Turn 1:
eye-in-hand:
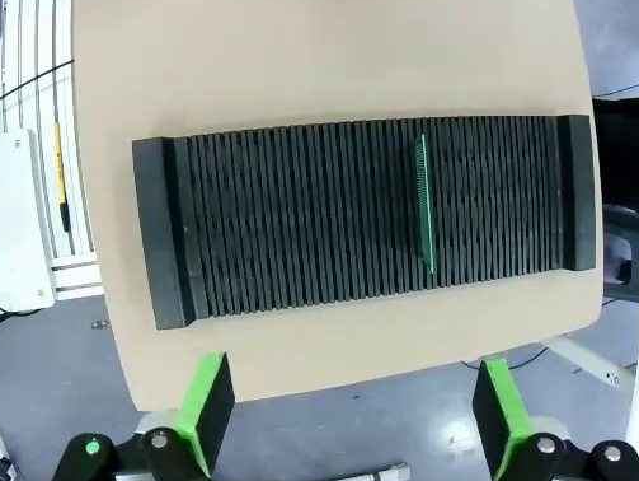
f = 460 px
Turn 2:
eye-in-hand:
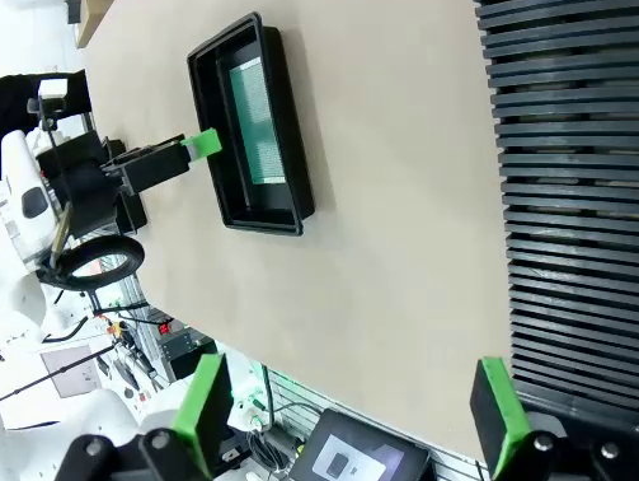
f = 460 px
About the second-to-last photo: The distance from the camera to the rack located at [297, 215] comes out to 0.439 m.
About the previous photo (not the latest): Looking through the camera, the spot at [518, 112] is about 0.475 m away.
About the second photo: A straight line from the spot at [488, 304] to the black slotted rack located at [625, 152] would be 0.147 m long.
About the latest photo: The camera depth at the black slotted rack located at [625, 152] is 0.176 m.
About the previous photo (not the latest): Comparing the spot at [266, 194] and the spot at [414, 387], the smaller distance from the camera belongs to the spot at [266, 194].
